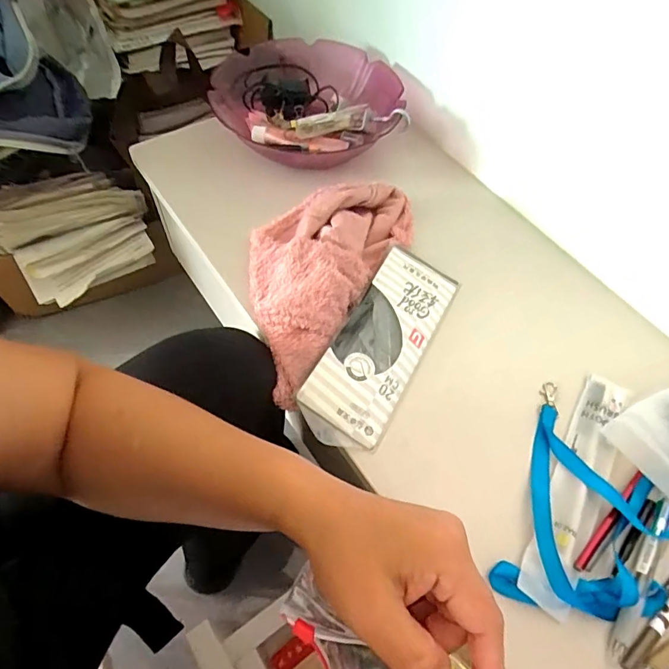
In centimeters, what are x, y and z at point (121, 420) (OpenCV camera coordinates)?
(-14.0, 5.6, 31.1)

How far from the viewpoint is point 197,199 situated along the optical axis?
2.830 ft

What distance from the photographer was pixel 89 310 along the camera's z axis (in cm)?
116.5

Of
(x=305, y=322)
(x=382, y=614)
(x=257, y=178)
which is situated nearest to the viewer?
(x=382, y=614)

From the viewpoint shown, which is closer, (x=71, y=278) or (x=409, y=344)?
(x=409, y=344)

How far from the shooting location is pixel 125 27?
6.002 ft

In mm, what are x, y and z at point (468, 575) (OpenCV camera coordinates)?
(63, 113, 223)

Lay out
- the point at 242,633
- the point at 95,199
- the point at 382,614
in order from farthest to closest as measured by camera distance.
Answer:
the point at 95,199, the point at 242,633, the point at 382,614

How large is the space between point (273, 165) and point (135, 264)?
15.90 inches

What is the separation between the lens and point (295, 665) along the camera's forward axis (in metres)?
0.446

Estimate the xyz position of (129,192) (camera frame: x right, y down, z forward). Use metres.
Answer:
(-0.404, -0.280, 0.931)

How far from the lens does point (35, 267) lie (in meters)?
0.837

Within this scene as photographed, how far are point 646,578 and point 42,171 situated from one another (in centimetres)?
111.4

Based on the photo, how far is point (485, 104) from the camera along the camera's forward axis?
4.593 ft

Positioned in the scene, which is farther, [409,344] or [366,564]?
[409,344]

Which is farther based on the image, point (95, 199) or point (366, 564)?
point (95, 199)

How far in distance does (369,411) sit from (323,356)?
0.065 meters

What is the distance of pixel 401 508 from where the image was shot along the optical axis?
0.825ft

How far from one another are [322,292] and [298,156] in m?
0.257

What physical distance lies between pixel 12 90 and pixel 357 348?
717mm

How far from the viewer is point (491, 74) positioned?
1.272 m

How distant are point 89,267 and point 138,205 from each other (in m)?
0.167

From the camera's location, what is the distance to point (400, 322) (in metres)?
0.470
